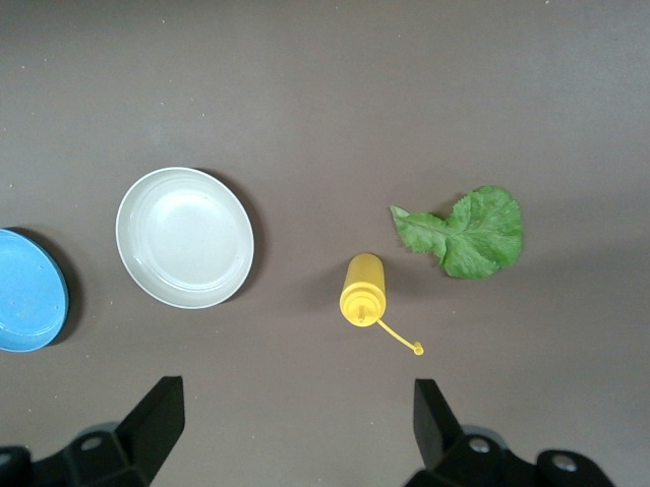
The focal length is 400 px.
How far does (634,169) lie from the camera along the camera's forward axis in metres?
0.464

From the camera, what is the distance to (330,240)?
534mm

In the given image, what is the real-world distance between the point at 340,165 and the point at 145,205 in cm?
27.4

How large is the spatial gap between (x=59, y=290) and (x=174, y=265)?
0.617ft

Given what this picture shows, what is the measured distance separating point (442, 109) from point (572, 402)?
0.438m

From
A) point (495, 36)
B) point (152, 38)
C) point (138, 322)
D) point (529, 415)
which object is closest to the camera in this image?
point (495, 36)

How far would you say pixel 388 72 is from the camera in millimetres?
477

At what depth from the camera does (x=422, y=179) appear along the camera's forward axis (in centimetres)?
49.9

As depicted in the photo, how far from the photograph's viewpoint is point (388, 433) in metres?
0.588

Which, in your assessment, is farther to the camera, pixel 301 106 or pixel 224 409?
pixel 224 409

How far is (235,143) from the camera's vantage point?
521 mm

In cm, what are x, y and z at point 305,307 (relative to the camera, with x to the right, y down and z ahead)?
(-2.7, 9.1, 56.0)

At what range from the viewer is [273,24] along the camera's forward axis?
48.2 cm

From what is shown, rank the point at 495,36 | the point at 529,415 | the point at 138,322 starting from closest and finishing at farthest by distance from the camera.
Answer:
the point at 495,36 < the point at 529,415 < the point at 138,322

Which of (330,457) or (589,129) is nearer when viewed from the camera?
(589,129)

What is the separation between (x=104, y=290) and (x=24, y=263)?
0.121m

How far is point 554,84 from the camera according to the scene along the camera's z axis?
0.456 meters

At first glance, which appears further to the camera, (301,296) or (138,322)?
(138,322)

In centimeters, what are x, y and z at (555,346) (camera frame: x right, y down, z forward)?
(31.2, 13.9, 52.4)

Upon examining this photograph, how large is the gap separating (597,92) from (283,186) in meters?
0.393

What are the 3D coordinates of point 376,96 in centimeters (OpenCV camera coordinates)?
(6.4, -18.2, 48.4)

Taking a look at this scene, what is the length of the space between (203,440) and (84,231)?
14.90 inches

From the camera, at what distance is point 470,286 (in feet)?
1.713
